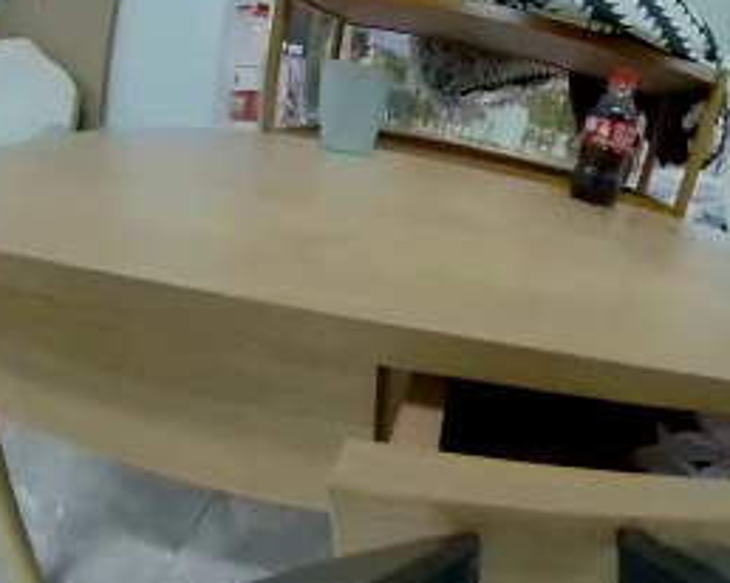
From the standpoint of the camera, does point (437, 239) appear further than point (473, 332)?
Yes

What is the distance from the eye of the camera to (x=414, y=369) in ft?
0.442

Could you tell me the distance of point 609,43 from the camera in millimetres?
475

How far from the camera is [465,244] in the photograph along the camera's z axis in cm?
22.0

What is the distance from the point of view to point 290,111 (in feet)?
3.480

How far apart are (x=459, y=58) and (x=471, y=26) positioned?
20.1 cm

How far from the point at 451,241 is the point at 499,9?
475mm

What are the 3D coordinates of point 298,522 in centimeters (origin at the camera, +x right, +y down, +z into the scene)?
(-10.7, 30.7, 57.1)

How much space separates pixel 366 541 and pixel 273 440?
0.373ft

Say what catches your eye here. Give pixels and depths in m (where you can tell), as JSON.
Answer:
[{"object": "dark bottle", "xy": [612, 145], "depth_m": 0.412}, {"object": "small wooden shelf", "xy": [496, 32]}, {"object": "cup", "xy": [349, 106], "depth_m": 0.472}, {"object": "wooden coffee table", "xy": [295, 239], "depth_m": 0.202}]

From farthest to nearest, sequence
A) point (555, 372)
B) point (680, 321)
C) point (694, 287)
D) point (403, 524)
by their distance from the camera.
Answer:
point (694, 287) > point (680, 321) > point (555, 372) > point (403, 524)

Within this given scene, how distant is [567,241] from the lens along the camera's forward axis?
0.254 meters

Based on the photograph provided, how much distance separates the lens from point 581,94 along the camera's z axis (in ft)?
2.508

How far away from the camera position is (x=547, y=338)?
0.129 meters

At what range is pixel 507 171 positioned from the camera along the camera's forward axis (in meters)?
0.592

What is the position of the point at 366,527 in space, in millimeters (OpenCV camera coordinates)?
(-3, 58, 101)

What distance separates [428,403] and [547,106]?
3.094 feet
